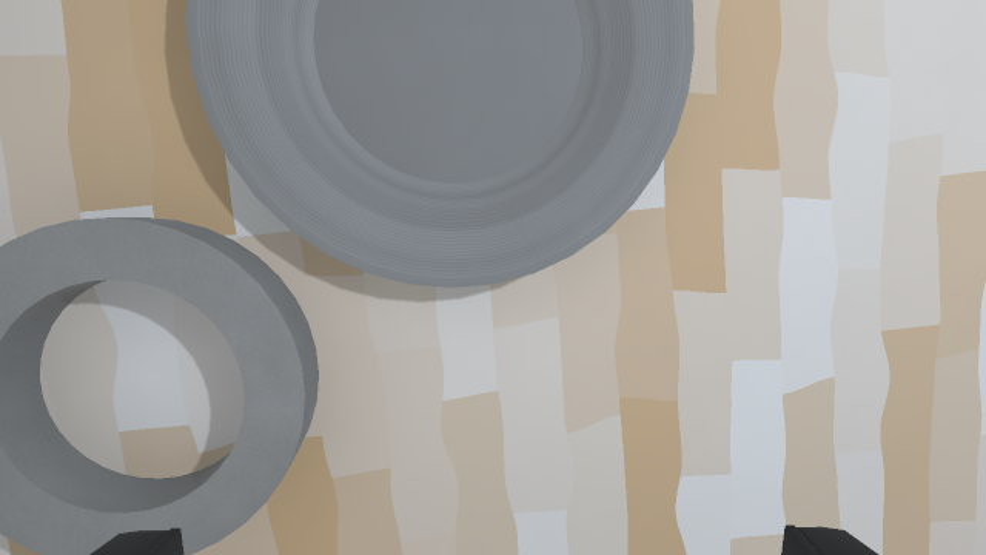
Q: Tell me if the tool tip is pointed at the plate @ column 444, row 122 with no more than 0.044 metres of miss. Format: JSON
A: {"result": false}
Q: Right or left: which way to slide the gripper toward the roll of tape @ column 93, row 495? Format: JSON
A: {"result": "left"}
Q: What is the depth gap between the gripper fingertips and the plate, along the approach direction only, in m? Format: JSON
A: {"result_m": 0.13}
